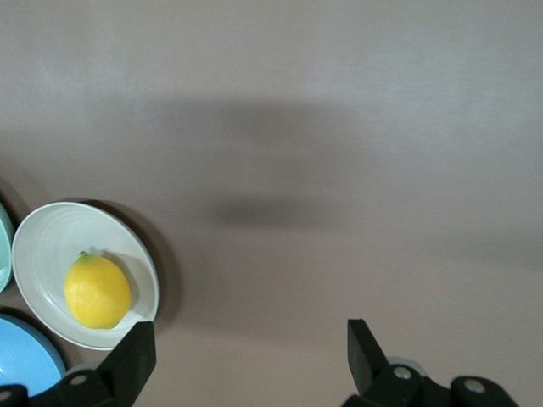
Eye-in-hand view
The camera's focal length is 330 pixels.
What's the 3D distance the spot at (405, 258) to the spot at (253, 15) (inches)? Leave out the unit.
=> 10.4
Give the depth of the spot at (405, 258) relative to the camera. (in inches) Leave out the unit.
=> 12.6
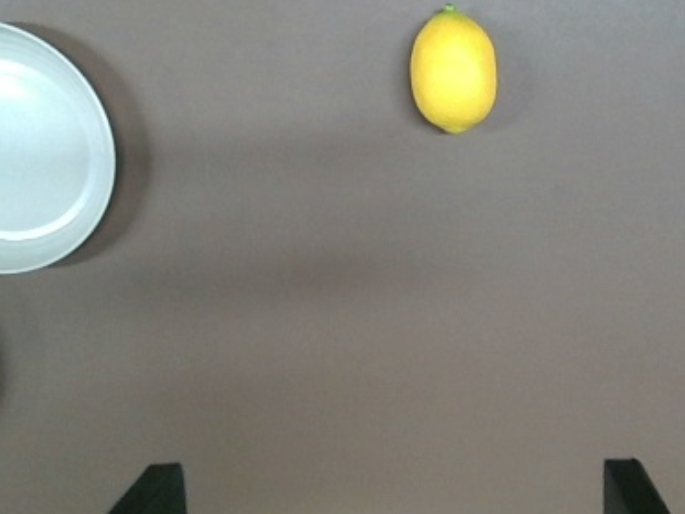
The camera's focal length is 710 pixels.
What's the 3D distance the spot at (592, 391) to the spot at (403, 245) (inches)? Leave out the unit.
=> 8.3
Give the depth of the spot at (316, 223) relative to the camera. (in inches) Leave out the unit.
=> 23.2
